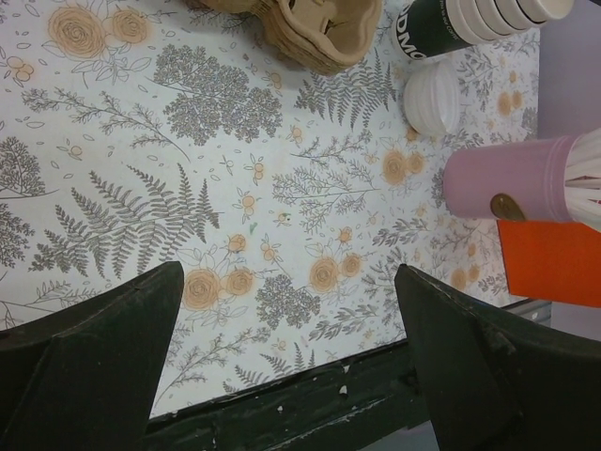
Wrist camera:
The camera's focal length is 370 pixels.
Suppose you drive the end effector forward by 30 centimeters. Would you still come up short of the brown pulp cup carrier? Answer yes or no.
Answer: No.
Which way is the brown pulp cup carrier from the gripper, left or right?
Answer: Right.
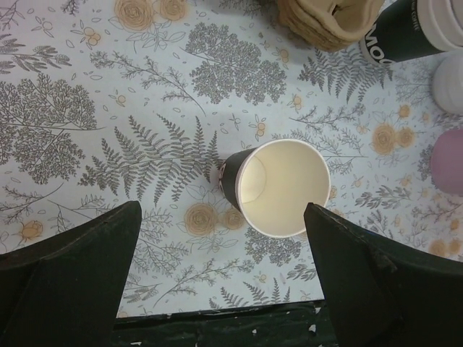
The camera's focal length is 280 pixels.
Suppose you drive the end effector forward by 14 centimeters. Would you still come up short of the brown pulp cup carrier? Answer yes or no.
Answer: Yes.
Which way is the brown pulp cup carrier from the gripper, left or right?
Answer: Right.
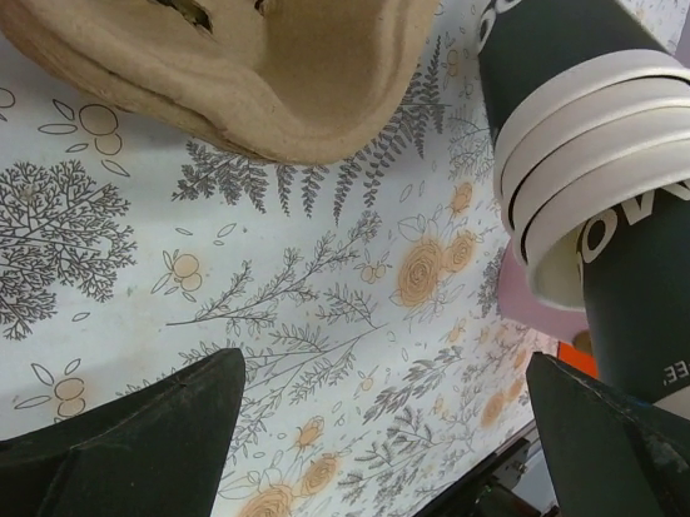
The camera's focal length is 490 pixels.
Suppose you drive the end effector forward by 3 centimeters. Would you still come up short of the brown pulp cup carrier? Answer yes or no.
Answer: Yes.
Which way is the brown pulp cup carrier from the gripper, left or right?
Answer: Left.
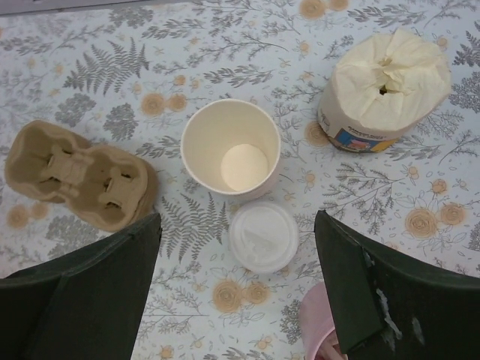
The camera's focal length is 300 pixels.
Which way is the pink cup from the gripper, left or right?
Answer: Right.
